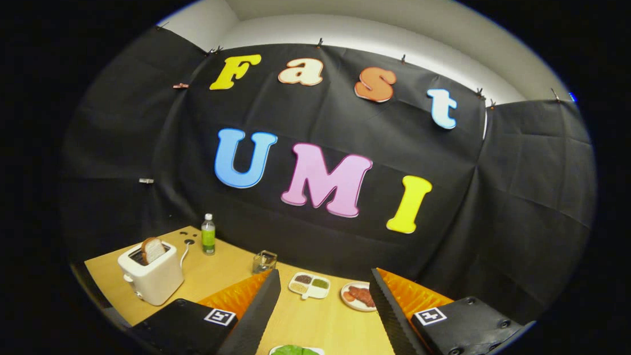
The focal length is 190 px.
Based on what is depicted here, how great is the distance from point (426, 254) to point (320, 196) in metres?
0.626

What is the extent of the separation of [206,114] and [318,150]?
28.31 inches

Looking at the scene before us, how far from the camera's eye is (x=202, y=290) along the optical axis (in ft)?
1.341

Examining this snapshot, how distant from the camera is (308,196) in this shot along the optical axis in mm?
797

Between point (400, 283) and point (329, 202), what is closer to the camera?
point (400, 283)

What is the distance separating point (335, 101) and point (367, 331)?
3.404 ft

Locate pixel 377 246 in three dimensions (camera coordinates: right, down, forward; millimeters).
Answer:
(275, 353, 754)

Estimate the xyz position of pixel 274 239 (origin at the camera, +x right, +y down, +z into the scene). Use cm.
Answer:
(-19.6, 32.6, 81.1)

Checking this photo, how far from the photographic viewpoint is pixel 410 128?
764 millimetres

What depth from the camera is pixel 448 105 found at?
2.415 feet

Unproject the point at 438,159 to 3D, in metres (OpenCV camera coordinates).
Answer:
(0.569, -0.114, 0.740)

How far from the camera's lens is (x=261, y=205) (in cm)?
82.5

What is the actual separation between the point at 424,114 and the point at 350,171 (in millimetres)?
502

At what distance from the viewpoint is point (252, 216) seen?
829mm

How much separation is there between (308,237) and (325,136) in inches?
20.46

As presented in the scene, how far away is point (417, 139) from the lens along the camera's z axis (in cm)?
75.7

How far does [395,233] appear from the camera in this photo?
74.9cm

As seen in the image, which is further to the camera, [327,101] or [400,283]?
[327,101]

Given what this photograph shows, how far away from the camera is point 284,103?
835 millimetres

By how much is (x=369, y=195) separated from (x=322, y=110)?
0.485 metres
